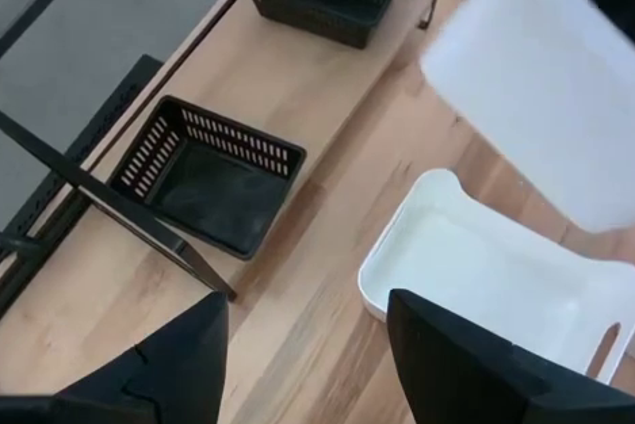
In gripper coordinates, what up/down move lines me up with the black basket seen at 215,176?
The gripper should go 4.4 centimeters down.
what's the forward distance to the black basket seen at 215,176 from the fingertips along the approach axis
Looks like 35.5 centimeters.
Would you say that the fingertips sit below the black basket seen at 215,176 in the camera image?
Yes.
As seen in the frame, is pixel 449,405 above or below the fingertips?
Pixel 449,405 appears below the fingertips in the frame.
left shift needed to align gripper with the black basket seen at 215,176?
Yes.
